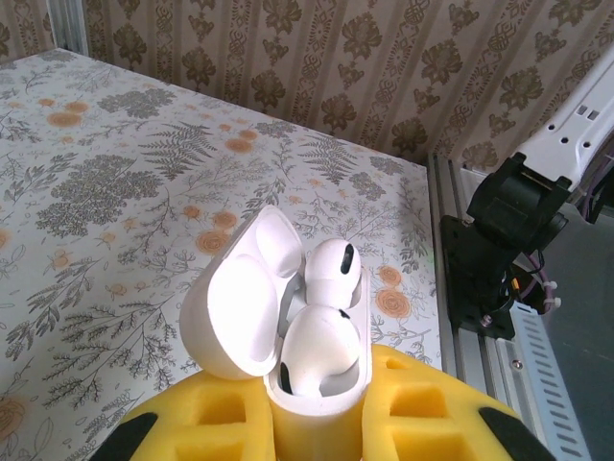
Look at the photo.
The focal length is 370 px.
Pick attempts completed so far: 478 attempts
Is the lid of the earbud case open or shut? The lid of the case is open.
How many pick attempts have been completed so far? 478 attempts
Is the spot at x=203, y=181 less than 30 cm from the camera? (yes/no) No
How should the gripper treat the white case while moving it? Hold it gently and keep it level so the earbuds don't fall out.
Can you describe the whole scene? A yellow gripper holds a white case with two white earbuds above a surface covered in a grey and orange floral print. Behind it is a brown patterned backdrop, and a white and black robot arm stands on the right beside a metal rail.
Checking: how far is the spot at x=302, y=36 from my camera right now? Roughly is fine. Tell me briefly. I'd say 64 cm.
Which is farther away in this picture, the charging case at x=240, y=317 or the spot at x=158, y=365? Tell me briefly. Probably the spot at x=158, y=365.
